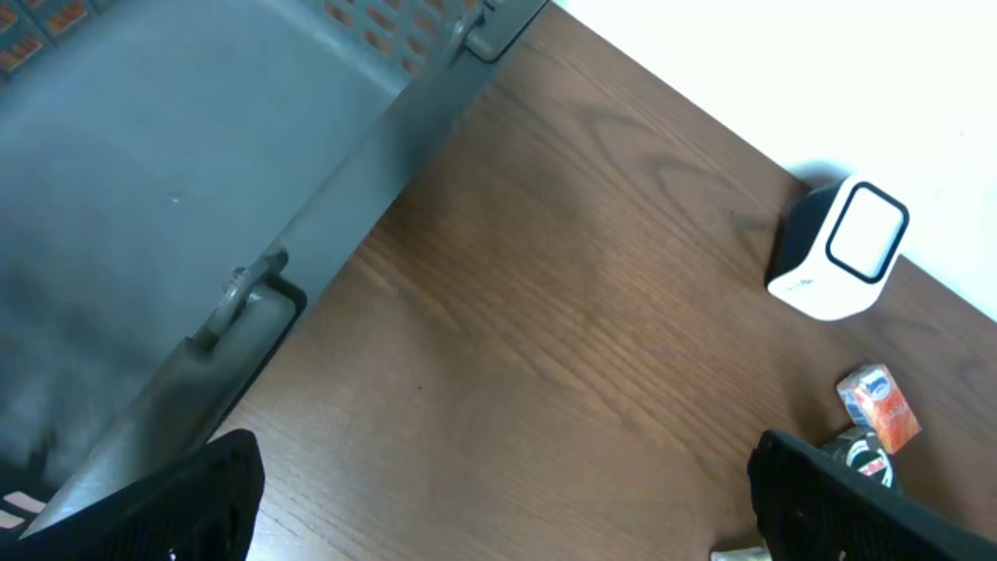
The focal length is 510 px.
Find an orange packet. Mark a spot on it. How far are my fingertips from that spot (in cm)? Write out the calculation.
Where the fingertips would meet: pixel (497, 461), depth ≈ 9.5 cm
Orange packet: pixel (870, 395), depth ≈ 49.0 cm
Ahead = object depth − fingertip depth = 49.0 − 9.5 = 39.5 cm
Right of the fingertips ≈ 36.1 cm
Down from the fingertips ≈ 7.7 cm
Straight-line distance = √(ahead² + right² + down²) = √(39.5² + 36.1² + 7.7²) = 54.1 cm
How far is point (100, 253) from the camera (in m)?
0.344
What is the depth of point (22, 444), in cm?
30.9
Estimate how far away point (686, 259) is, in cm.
49.6
